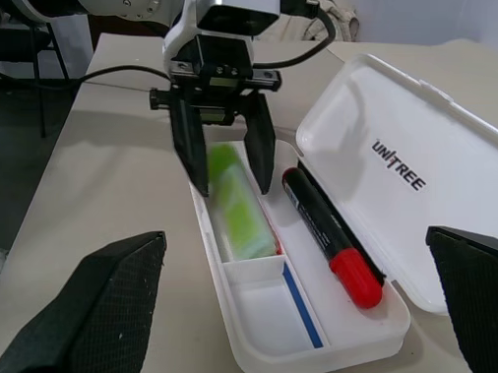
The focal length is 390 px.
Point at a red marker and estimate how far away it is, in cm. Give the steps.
Pixel: (347, 263)
Edges: (319, 246), (342, 230)
Apparent size = √((342 - 319)² + (246 - 230)²) = 28 px
True size ≈ 1.6 cm
Distance from the camera = focal length · true size / apparent size = 390 · 1.6 / 28 = 22.3 cm
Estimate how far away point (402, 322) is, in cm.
19.0
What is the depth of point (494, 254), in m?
0.075
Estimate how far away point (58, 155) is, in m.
0.324
